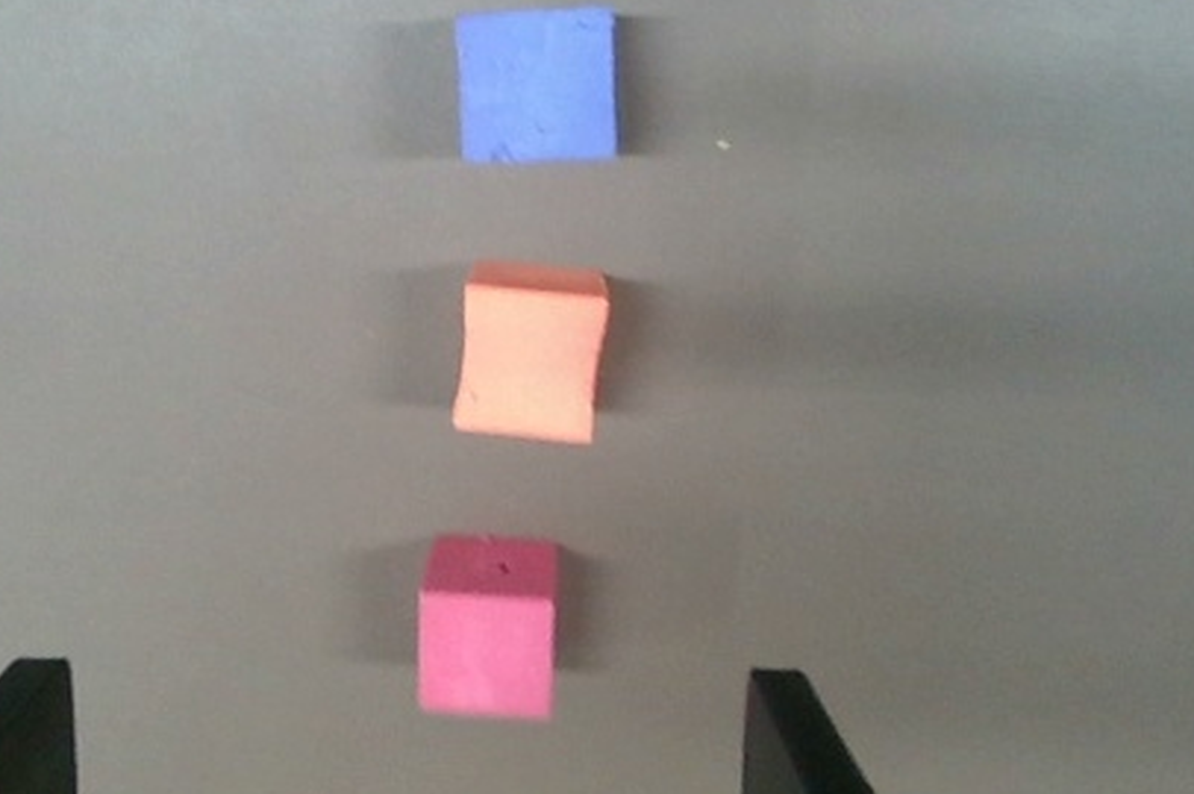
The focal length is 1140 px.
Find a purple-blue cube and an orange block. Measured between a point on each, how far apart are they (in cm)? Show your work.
Purple-blue cube: at (536, 89), depth ≈ 44.9 cm
Orange block: at (530, 354), depth ≈ 47.6 cm
Gap in the image plane ≈ 10.5 cm
Depth gap = 47.6 - 44.9 = 2.7 cm
Total distance = √(gap in the image plane² + depth gap²) = √(10.5² + 2.7²) = 10.8 cm
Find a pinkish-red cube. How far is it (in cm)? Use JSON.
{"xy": [489, 624], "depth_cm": 50.8}
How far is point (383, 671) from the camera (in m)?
0.581
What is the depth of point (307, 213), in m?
0.529
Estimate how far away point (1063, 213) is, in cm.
50.6
